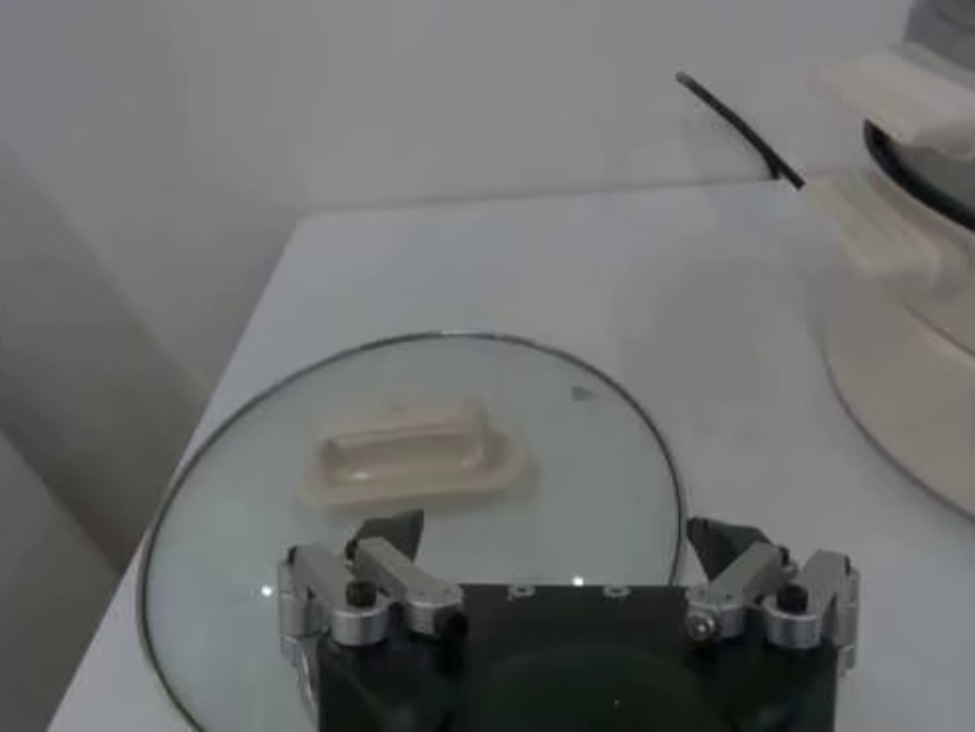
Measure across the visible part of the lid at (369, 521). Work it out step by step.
Actual span ≈ 27.8 cm
Opposite edges: (139, 615), (641, 412)
Apparent span = √((641 − 139)² + (615 − 412)²) = 541 px
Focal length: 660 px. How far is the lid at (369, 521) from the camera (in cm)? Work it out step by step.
Distance from the camera = focal length × actual span / apparent span = 660 × 27.8 / 541 = 33.9 cm
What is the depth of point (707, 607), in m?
0.152
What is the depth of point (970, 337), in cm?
28.0
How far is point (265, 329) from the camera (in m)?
0.478
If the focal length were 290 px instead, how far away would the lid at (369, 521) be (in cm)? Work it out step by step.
Distance from the camera = focal length × actual span / apparent span = 290 × 27.8 / 541 = 14.9 cm
